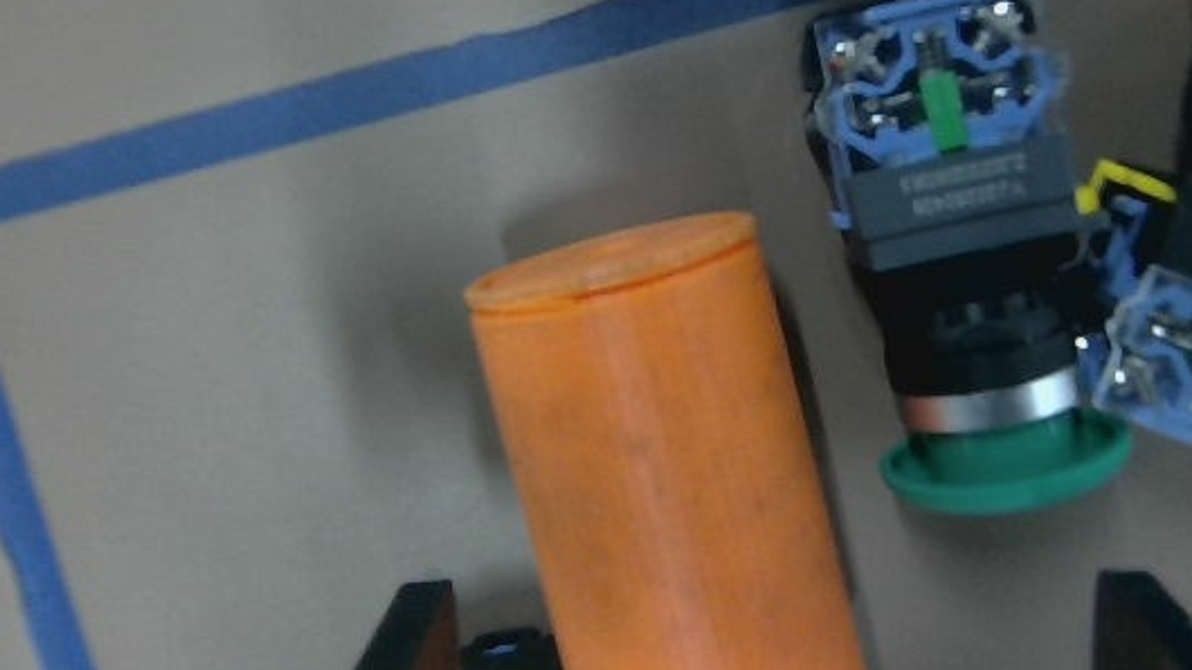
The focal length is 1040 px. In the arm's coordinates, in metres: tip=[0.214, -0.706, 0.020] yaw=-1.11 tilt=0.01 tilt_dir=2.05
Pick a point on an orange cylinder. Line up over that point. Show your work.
Orange cylinder: pixel (630, 345)
Spot straight below the gripper: (766, 599)
Offset right in the image ≈ -0.018 m
Offset up in the image ≈ 0.045 m
Image right, in the arm's axes = (cos(yaw), sin(yaw)) = (cos(-1.11), sin(-1.11)) = (0.445, -0.896)
Image up, in the arm's axes = (-sin(yaw), cos(yaw)) = (0.896, 0.445)
Move = offset right * image right + offset up * image up = -0.018 * (0.445, -0.896) + 0.045 * (0.896, 0.445) = (0.032, 0.036) m
Goal = tip + move = (0.214, -0.706) + (0.032, 0.036) = (0.246, -0.670) m
Distance to move = sqrt(0.032^2 + 0.036^2) = 0.048 m
Lined up to begin with (within 0.02 m)? 0.048 >= 0.02, so no
